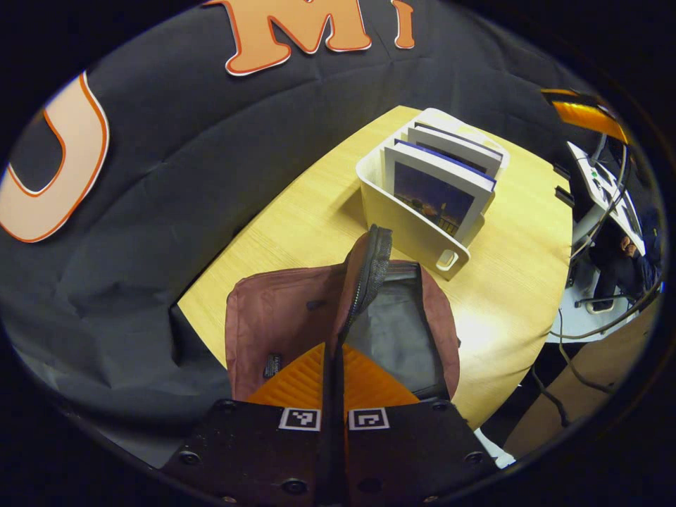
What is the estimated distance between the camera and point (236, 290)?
37.0 cm

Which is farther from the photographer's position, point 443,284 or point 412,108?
point 412,108

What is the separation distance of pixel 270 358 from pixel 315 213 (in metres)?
0.393

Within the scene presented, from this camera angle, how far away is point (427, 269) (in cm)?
44.4

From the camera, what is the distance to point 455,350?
1.010 feet

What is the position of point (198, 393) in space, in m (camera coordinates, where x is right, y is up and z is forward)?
(-0.315, -0.366, 0.348)

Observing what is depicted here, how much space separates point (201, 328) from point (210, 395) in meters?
0.194

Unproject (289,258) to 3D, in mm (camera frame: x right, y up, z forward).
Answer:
(-110, -14, 506)

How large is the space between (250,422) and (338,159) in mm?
703

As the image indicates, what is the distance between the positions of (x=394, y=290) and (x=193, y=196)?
0.419 meters

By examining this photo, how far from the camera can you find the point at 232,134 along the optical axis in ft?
1.053

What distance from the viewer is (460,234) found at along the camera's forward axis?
0.331m

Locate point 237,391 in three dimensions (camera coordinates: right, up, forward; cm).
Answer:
(-16.5, -26.3, 28.4)

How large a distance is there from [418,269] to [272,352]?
11.73 inches

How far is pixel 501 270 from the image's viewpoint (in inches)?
16.10

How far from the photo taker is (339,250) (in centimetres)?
49.7

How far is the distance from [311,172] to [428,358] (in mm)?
609

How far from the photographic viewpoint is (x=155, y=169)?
0.817ft

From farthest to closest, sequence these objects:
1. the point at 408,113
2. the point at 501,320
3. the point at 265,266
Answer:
the point at 408,113, the point at 265,266, the point at 501,320

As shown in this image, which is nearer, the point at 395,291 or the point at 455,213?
the point at 455,213

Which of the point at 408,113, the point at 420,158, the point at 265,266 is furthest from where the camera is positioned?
the point at 408,113

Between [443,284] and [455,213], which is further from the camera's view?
[443,284]

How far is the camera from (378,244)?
15.9 centimetres
